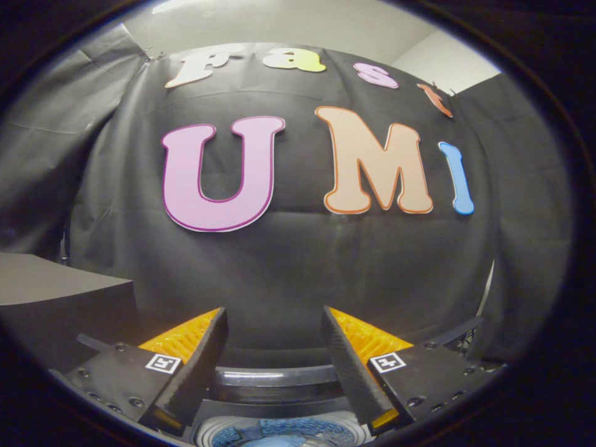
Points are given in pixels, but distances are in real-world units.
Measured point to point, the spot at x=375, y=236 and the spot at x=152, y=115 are 69.7 cm apart.
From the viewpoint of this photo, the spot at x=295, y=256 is 39.3 cm away.
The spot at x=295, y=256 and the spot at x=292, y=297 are 9.6 cm apart.
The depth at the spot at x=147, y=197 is 36.9 cm.
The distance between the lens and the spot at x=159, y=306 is 34.5 cm.
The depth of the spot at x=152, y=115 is 38.7 cm.
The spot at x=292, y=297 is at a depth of 38.5 cm.
